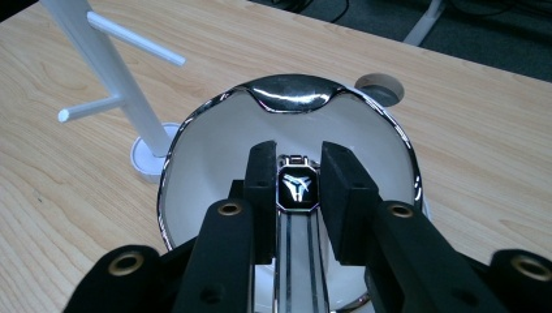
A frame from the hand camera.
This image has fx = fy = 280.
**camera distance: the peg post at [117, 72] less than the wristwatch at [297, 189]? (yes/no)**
No

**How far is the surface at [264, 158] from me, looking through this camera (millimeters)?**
94 mm

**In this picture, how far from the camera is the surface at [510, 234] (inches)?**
8.0 in

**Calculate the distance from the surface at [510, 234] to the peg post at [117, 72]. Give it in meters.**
0.294 m

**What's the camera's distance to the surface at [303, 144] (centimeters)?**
19.4 cm

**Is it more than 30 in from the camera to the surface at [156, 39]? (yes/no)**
No

